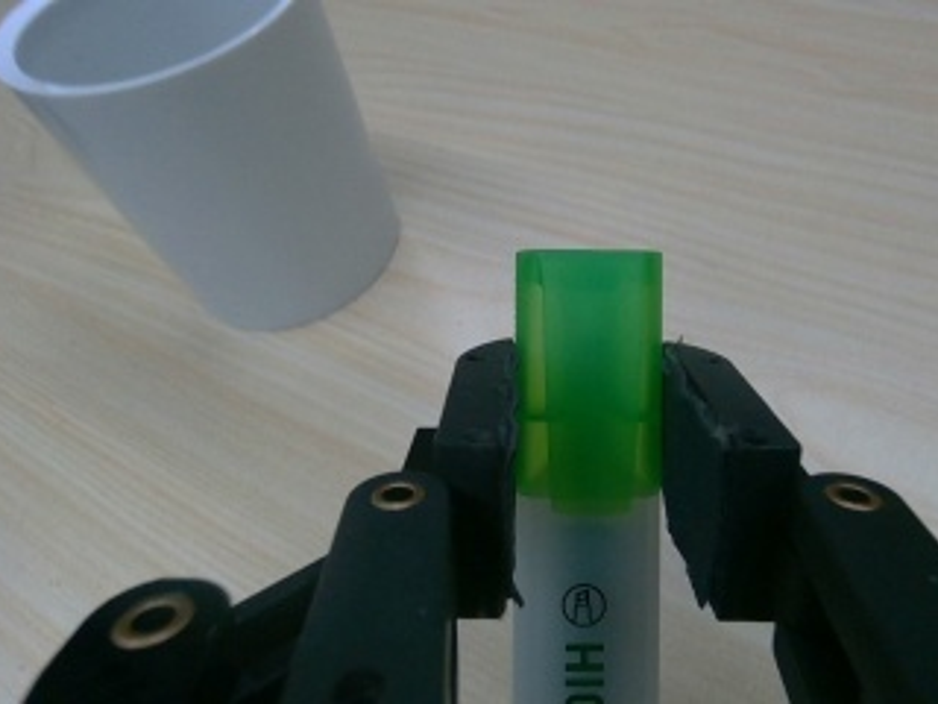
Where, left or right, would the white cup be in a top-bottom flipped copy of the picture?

Left.

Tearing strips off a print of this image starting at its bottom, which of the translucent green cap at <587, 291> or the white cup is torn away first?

The translucent green cap.

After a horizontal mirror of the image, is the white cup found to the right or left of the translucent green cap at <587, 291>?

Right.

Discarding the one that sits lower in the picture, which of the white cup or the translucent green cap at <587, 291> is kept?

The white cup.

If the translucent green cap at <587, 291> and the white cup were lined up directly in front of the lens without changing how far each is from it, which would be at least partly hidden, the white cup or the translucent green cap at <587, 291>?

The white cup.

